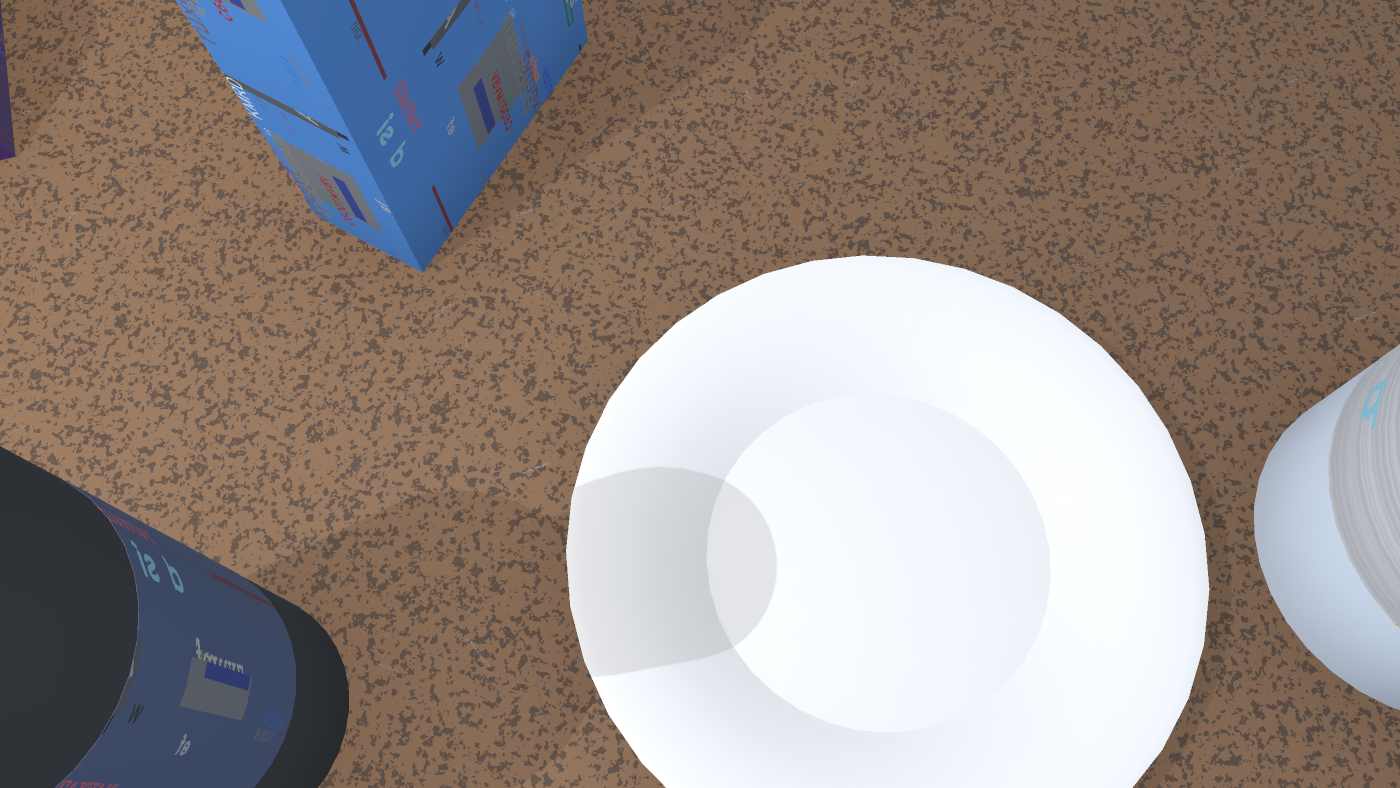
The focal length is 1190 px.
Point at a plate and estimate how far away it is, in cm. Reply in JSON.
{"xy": [886, 542], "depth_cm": 30.3}
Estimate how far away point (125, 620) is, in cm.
18.3
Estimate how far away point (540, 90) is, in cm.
34.7
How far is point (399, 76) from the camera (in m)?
0.275
